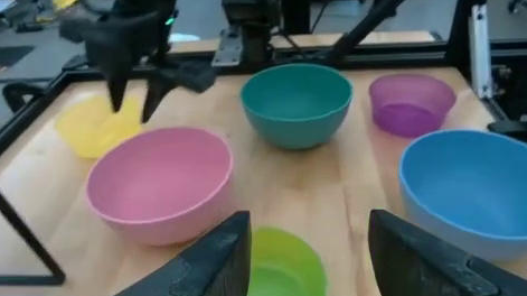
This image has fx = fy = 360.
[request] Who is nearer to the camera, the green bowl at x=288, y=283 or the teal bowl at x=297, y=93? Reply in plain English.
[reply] The green bowl, it seems.
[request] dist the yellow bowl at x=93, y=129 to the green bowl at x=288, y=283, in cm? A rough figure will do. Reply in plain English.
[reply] Close to 40 cm.
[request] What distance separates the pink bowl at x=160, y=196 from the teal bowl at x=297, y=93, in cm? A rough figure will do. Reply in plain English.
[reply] Somewhere around 25 cm.
